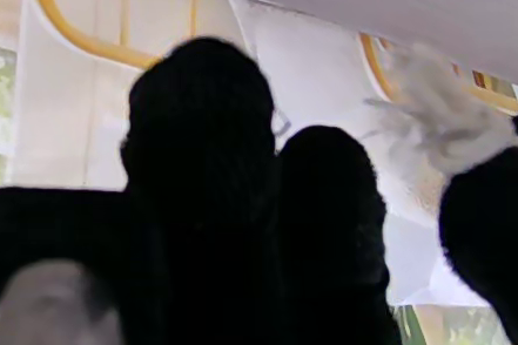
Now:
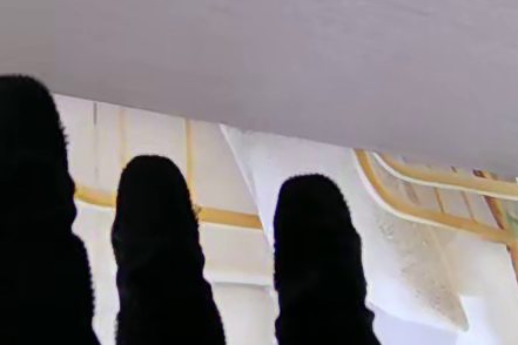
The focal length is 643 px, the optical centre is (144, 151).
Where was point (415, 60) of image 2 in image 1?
out of view
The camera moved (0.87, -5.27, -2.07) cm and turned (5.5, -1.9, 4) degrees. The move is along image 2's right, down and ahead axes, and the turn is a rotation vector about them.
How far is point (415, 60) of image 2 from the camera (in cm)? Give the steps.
Match in image 1: out of view, so can't triangulate
Depth by eye: about 33.3 cm
